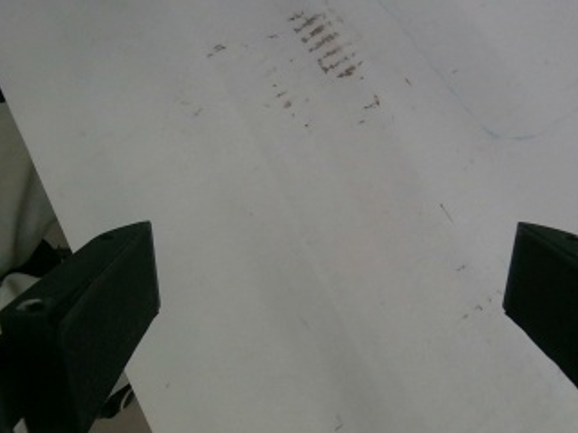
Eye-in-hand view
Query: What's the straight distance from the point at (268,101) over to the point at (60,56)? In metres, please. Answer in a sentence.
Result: Measured point to point, the point at (268,101) and the point at (60,56) are 0.170 m apart.
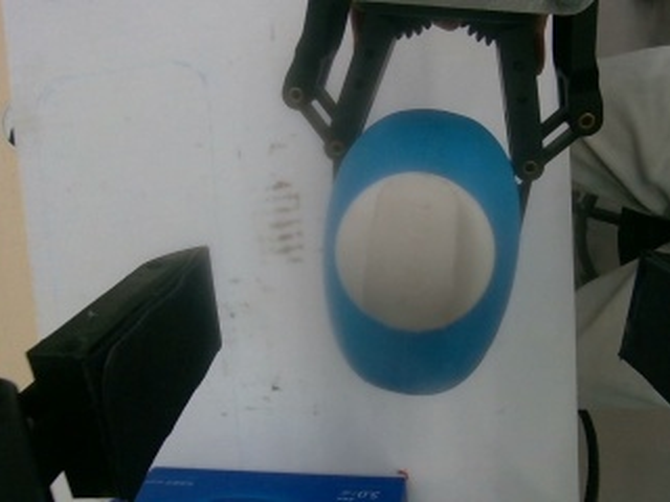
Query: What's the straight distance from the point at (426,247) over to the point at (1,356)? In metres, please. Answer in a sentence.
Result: Measured point to point, the point at (426,247) and the point at (1,356) are 0.574 m apart.
